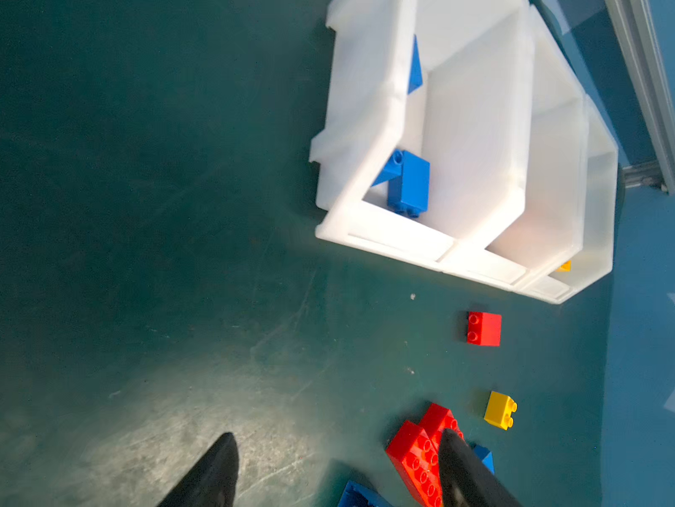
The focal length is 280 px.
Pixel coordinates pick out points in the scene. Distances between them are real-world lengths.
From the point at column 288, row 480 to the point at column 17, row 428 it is fourteen centimetres.
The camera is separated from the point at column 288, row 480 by seventeen centimetres.
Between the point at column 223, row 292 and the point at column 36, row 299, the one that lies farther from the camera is the point at column 223, row 292.
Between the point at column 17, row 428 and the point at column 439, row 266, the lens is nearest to the point at column 17, row 428.
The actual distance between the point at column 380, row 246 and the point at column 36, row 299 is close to seventeen centimetres.
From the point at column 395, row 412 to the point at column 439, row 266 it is twelve centimetres.
